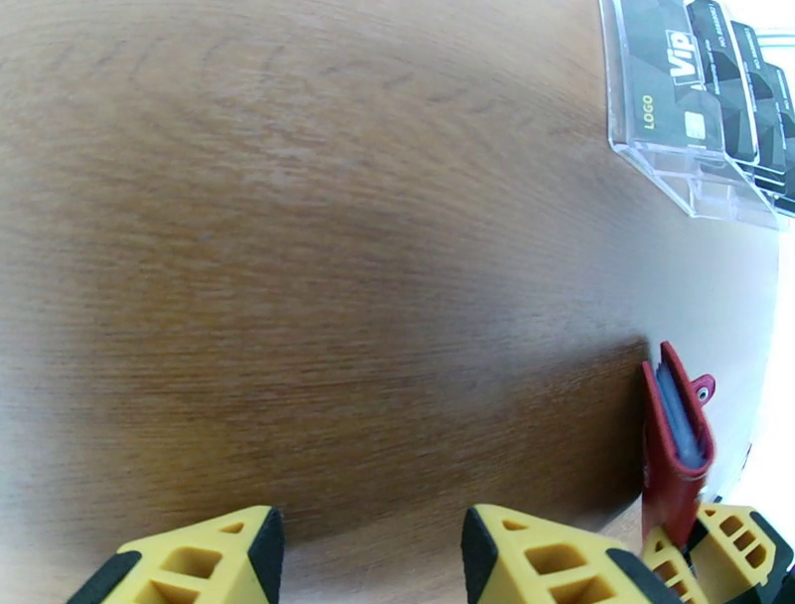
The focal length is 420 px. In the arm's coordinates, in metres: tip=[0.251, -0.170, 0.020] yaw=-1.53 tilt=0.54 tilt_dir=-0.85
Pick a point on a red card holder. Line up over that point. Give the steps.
Red card holder: at (672, 485)
Going straight down, the gripper lands at: (368, 491)
Error right in the picture ≈ 0.106 m
Error up in the picture ≈ -0.018 m
Picture right, in the arm's axes = (cos(yaw), sin(yaw)) = (cos(-1.53), sin(-1.53)) = (0.041, -0.999)
Picture up, in the arm's axes = (-sin(yaw), cos(yaw)) = (0.999, 0.041)
Move = error right × picture right + error up × picture up = 0.106 × (0.041, -0.999) + (-0.018) × (0.999, 0.041) = (-0.014, -0.107) m
New position = tip + move = (0.251, -0.170) + (-0.014, -0.107) = (0.237, -0.277) m
Distance to move = √((-0.014)² + (-0.107)²) = 0.108 m
Lined up to begin with (within 0.02 m)? 0.108 ≥ 0.02, so no
